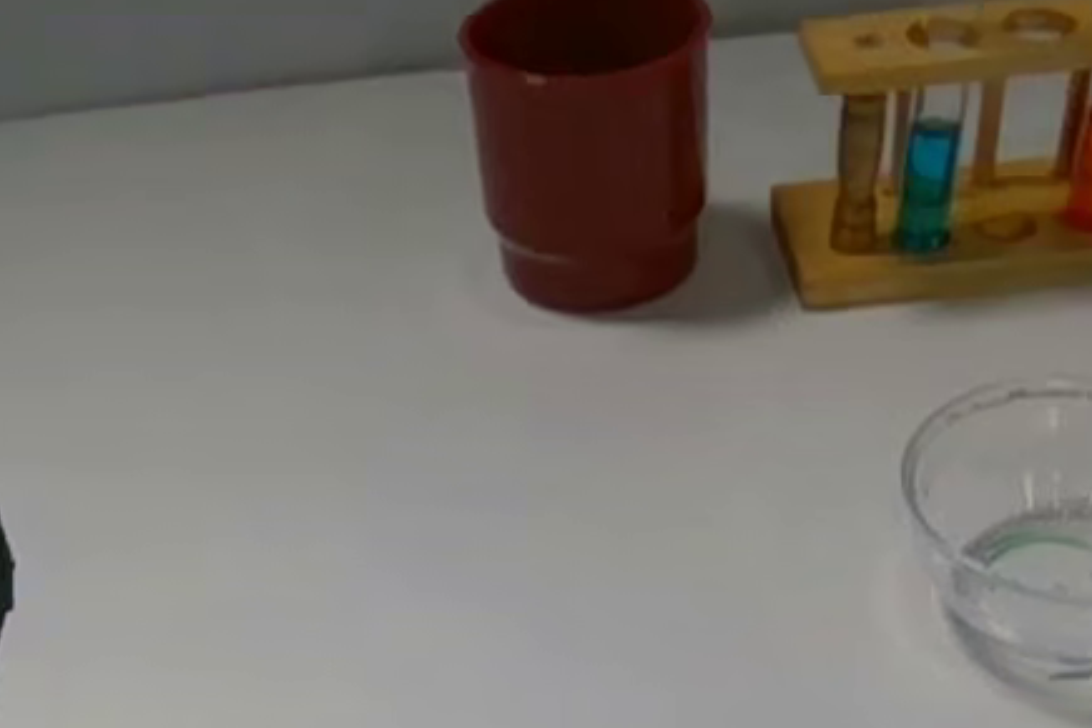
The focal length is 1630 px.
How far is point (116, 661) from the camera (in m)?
0.457
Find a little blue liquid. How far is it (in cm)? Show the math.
Pixel: (935, 141)
Opposite edges: (920, 253), (932, 118)
Size in pixels = √((932 − 920)² + (253 − 118)²) = 136 px
Physical size ≈ 4.5 cm
Depth = focal length × physical size / size in pixels = 1630 × 4.5 / 136 = 53.9 cm
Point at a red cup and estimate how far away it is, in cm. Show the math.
Pixel: (611, 116)
Opposite edges: (478, 144), (701, 144)
Size in pixels = 701 − 478 = 223 px
Physical size ≈ 7.3 cm
Depth = focal length × physical size / size in pixels = 1630 × 7.3 / 223 = 53.4 cm
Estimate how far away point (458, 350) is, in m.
0.546
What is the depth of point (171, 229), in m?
0.625
